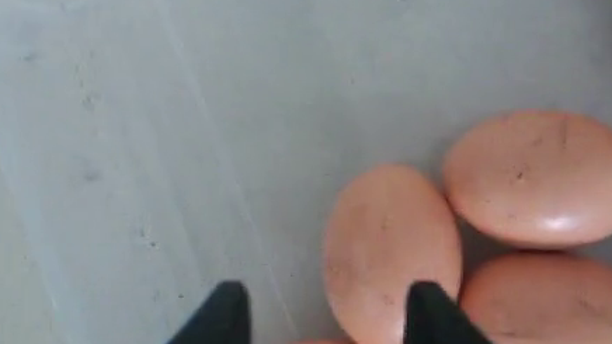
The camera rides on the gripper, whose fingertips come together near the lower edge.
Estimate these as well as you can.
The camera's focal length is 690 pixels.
In the pointing direction, the distance still to close between the jaws and the egg near column 393, row 235 is 7.3 cm.
Compared with the jaws, the egg near column 393, row 235 is off to the right.
